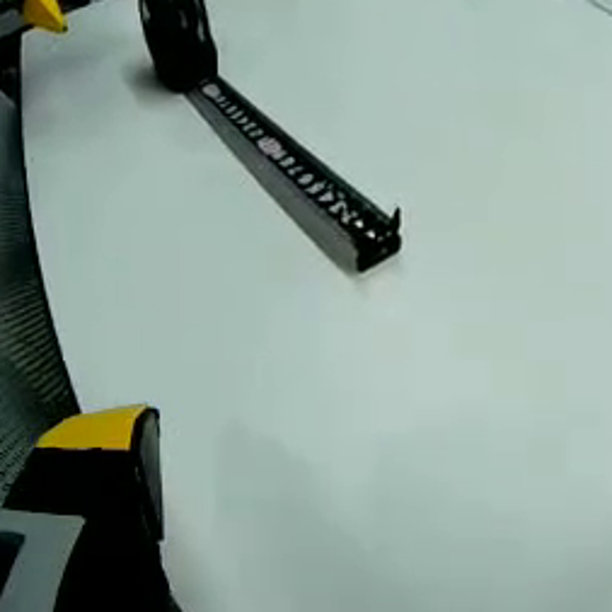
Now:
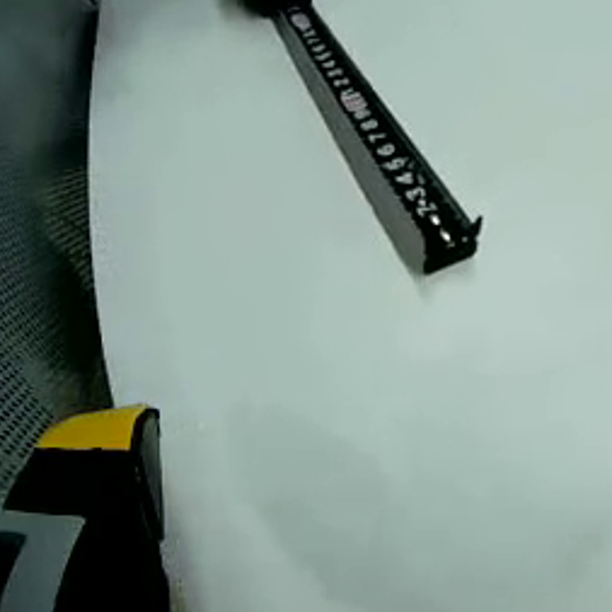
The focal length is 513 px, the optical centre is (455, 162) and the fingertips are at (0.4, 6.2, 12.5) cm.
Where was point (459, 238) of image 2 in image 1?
[383, 234]
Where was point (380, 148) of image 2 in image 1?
[300, 178]
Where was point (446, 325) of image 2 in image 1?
[385, 317]
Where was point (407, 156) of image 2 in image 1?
[325, 179]
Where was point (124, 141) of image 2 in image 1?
[63, 209]
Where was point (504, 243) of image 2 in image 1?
[428, 239]
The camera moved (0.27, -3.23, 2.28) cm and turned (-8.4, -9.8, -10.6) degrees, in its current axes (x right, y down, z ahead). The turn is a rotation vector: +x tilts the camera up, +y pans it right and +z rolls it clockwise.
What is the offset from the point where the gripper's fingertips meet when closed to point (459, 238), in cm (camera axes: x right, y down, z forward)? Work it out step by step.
Same point in image 1: (383, 234)
Lens distortion: small
With the camera's turn undone = (383, 234) rotated by (8.4, 9.8, 10.6) degrees = (466, 152)
Disparity in y = 152 - 238 = -86 px
Pixels from centre = 152 - 162 = -10 px
Depth = (focal length · move down - pixels from centre · move ahead) / disparity = (513 · (-3.23) - (-10) · 2.28) / (-86) = (-1656.99 - (-22.8)) / (-86) = -1634.19 / (-86) = 19.0 cm
Right of the camera = (x - centre x) · depth / focal length = (459 - 455) · 19.0 / 513 = 0.1 cm
Down from the camera = (y - centre y) · depth / focal length = (238 - 162) · 19.0 / 513 = 2.8 cm
From the fingertips = (right, down, depth) - fingertips = (0.1, 2.8, 19.0) - (0.4, 6.2, 12.5) = (-0.3, -3.4, 6.5) cm
Between the fingers? no
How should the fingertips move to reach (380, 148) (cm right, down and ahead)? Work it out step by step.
Same point in image 1: (300, 178)
Lens distortion: small
With the camera's turn undone = (300, 178) rotated by (8.4, 9.8, 10.6) degrees = (397, 83)
Disparity in y = 83 - 148 = -65 px
Pixels from centre = 83 - 162 = -79 px
Depth = (focal length · move down - pixels from centre · move ahead) / disparity = (513 · (-3.23) - (-79) · 2.28) / (-65) = (-1656.99 - (-180.12)) / (-65) = -1476.87 / (-65) = 22.7 cm
Right of the camera = (x - centre x) · depth / focal length = (380 - 455) · 22.7 / 513 = -3.3 cm
Down from the camera = (y - centre y) · depth / focal length = (148 - 162) · 22.7 / 513 = -0.6 cm
From the fingertips = (right, down, depth) - fingertips = (-3.3, -0.6, 22.7) - (0.4, 6.2, 12.5) = (-3.7, -6.8, 10.2) cm
Between the fingers? no
